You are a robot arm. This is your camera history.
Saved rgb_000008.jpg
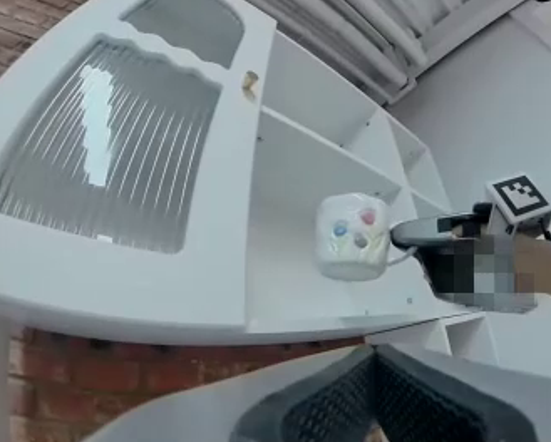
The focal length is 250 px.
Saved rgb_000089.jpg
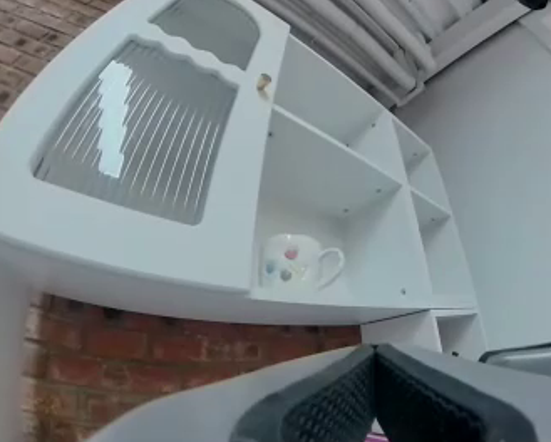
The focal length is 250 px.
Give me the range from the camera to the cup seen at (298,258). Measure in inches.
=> about 14.3 inches
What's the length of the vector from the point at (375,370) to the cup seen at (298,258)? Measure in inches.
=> about 10.6 inches
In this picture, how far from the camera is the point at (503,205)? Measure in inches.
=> about 31.1 inches
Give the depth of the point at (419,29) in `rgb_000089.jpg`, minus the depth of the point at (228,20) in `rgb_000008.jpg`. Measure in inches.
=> 31.2 inches
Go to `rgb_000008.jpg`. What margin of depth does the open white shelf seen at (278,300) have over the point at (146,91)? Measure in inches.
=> about 9.8 inches
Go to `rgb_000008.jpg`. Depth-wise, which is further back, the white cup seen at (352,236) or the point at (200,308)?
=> the white cup seen at (352,236)
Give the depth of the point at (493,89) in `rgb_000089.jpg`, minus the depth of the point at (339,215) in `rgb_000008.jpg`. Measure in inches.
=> 24.8 inches
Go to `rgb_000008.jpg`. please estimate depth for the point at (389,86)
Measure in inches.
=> about 49.9 inches
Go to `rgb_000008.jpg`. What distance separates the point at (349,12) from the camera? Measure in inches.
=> about 41.2 inches
